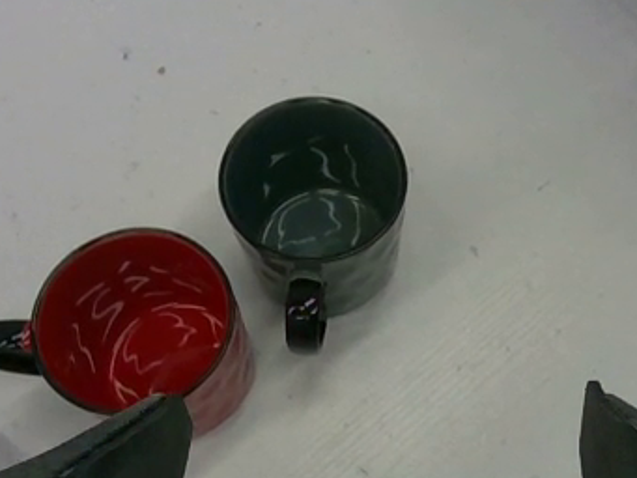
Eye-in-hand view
* **point (522, 365) range from camera:** 39cm.
* **point (325, 28) range from camera:** 50cm.
* **point (133, 394) range from camera:** 40cm.
* **point (40, 277) range from camera:** 44cm.
